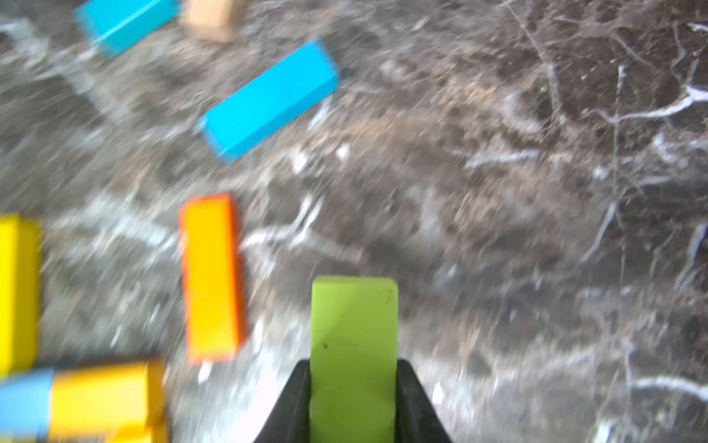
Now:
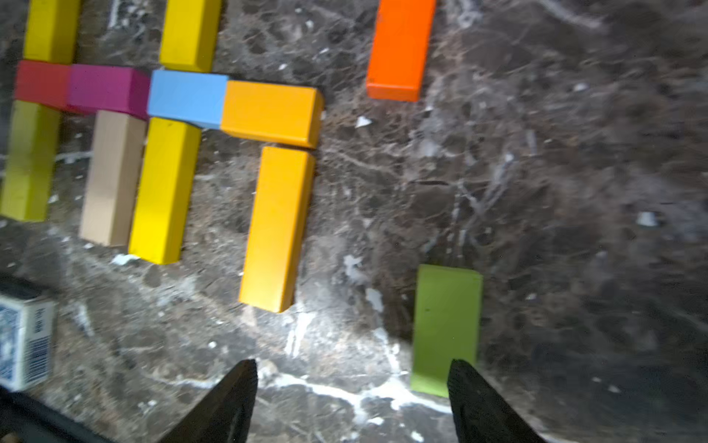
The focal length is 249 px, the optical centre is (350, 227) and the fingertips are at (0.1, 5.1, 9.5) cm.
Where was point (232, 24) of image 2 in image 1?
[52, 308]
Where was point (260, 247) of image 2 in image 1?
out of view
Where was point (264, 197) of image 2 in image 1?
out of view
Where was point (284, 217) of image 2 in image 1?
out of view
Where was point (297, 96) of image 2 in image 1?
[129, 380]
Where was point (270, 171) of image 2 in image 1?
out of view
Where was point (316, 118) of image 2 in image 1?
[154, 390]
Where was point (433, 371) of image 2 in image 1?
out of view
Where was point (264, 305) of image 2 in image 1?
out of view
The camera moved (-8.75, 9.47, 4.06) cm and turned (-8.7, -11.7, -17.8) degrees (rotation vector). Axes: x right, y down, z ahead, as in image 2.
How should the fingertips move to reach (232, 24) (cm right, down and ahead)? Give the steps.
Same point in image 1: (52, 308)
Lens distortion: small, but non-square pixels can throw off triangulation
Estimated depth ≈ 17.2 cm
Right of the camera ≈ -8.2 cm
Down from the camera ≈ -13.1 cm
Offset = (right, down, depth) - fingertips = (-8.2, -13.1, 17.2) - (0.1, 5.1, 9.5) = (-8.3, -18.2, 7.7) cm
Is that point where the fingertips would close? no
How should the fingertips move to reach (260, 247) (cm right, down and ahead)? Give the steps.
Same point in image 1: out of view, so can't triangulate
Estimated depth ≈ 15.1 cm
Right of the camera = (x - centre x) * depth / focal length = (260 - 350) * 15.1 / 249 = -5.5 cm
Down from the camera = (y - centre y) * depth / focal length = (247 - 227) * 15.1 / 249 = 1.2 cm
Offset = (right, down, depth) - fingertips = (-5.5, 1.2, 15.1) - (0.1, 5.1, 9.5) = (-5.6, -3.9, 5.6) cm
Is that point where the fingertips would close? no
